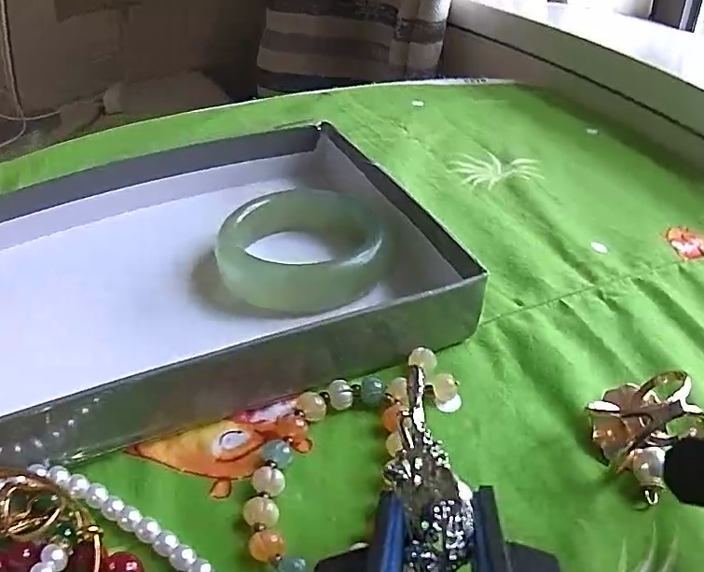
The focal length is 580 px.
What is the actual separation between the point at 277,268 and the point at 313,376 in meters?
0.052

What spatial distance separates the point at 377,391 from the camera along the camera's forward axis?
199 millimetres

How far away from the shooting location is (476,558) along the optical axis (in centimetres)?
9.2

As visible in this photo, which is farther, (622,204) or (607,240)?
(622,204)

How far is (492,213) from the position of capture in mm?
318

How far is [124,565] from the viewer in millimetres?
141

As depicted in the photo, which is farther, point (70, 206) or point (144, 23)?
point (144, 23)

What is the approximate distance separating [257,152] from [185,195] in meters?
0.048

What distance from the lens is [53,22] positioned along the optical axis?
0.872 meters

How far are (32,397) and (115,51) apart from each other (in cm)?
96.3

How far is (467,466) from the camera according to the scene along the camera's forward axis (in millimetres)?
181

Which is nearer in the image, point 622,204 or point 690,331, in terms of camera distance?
point 690,331

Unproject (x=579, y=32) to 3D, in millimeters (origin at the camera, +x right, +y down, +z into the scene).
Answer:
(221, -270, 521)

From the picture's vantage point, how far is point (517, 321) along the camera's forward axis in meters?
0.241

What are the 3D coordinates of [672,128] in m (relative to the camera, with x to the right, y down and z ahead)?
(0.269, -0.146, 0.430)

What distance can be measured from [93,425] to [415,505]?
0.110 m

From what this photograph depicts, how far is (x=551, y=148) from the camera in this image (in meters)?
0.411

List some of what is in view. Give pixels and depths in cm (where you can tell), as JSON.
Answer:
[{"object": "green jade bangle", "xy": [301, 251]}, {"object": "grey box", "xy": [292, 366], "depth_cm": 19.5}, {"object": "silver brooch", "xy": [436, 524], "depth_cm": 11.5}, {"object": "cloth", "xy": [546, 425], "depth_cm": 19.6}, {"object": "bead bracelet", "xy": [292, 464]}]
